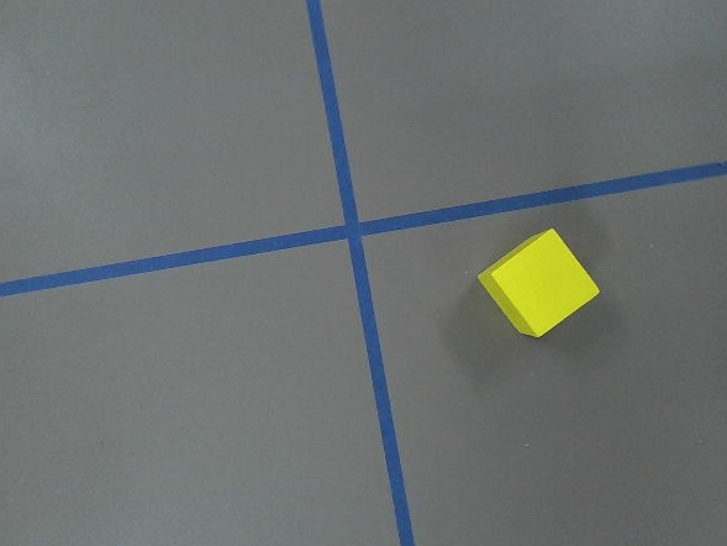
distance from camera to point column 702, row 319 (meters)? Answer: 0.418 meters
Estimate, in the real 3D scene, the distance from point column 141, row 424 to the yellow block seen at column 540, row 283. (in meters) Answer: 0.301 meters
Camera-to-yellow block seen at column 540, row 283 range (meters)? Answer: 0.374 meters
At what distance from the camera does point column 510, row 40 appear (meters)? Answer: 0.429 meters
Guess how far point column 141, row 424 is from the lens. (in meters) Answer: 0.418 meters
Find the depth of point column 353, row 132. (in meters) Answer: 0.427 meters
